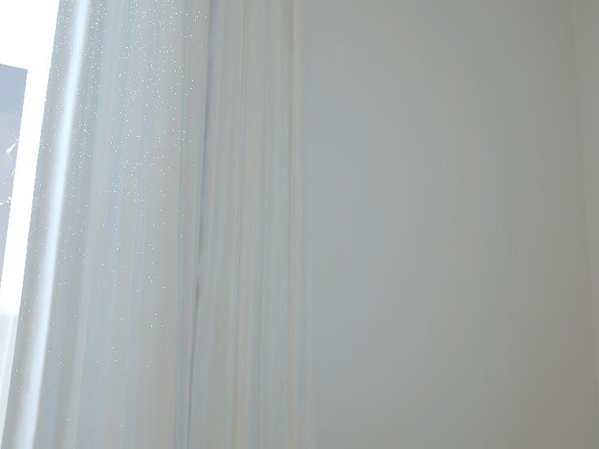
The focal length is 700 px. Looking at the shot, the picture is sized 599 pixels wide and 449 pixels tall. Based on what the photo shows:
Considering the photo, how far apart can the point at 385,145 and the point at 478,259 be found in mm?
542

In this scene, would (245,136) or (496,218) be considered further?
(496,218)

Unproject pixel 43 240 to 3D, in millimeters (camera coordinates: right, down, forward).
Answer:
(-583, 35, 1600)

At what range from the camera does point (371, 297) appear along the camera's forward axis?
2.15m

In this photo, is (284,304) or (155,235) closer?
(155,235)

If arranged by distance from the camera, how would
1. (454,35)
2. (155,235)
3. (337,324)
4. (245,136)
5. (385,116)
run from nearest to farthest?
(155,235)
(245,136)
(337,324)
(385,116)
(454,35)

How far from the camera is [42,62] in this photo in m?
1.76

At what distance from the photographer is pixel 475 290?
7.89 ft

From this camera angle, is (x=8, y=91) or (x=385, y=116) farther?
(x=385, y=116)

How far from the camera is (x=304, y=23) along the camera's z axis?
2.04 metres

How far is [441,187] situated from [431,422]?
76cm

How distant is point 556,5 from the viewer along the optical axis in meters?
2.88

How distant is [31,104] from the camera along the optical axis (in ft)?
5.71

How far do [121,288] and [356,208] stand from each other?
822 millimetres

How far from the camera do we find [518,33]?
107 inches

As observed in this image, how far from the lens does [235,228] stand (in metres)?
1.82

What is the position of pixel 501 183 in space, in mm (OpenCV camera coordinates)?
(739, -151, 2547)

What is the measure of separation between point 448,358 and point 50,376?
1282 millimetres

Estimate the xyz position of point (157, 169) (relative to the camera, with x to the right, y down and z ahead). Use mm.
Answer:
(-350, -136, 1710)

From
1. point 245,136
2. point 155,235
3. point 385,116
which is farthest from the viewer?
point 385,116

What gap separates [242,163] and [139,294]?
0.46 m

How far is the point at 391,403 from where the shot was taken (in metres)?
2.15

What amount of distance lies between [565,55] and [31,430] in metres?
2.45
